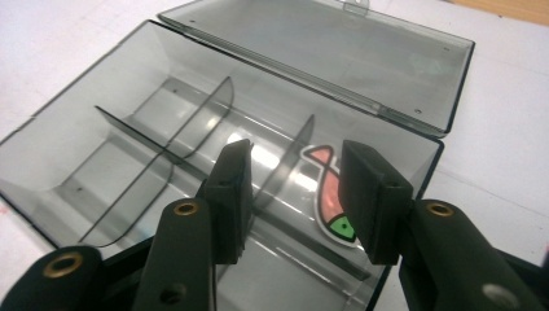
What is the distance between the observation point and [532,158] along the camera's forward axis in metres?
0.16

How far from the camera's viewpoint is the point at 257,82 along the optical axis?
7.53 inches

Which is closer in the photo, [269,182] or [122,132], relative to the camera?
[269,182]

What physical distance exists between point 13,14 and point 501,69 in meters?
0.42

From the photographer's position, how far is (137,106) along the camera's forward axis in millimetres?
198

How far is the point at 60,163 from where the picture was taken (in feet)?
0.55

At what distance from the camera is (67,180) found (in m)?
0.18

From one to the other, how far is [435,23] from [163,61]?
0.685 ft

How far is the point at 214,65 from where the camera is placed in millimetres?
181

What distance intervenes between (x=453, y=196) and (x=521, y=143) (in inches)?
2.26

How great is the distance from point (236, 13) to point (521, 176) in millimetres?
232

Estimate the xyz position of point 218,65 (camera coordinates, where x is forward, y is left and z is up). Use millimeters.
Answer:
(179, 35, 57)

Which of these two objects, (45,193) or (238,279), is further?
(45,193)

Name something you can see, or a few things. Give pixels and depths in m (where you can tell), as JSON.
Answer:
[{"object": "pink fish-shaped sticker", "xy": [326, 195], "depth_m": 0.156}, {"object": "clear grey plastic compartment box", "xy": [194, 130]}]

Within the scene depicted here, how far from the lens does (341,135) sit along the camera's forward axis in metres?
0.17

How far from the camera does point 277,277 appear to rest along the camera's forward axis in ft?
0.46

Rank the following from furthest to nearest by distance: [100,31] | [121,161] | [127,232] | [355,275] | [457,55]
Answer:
1. [100,31]
2. [457,55]
3. [121,161]
4. [127,232]
5. [355,275]

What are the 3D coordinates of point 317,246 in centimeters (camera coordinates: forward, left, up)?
(14.4, -2.2, -4.7)
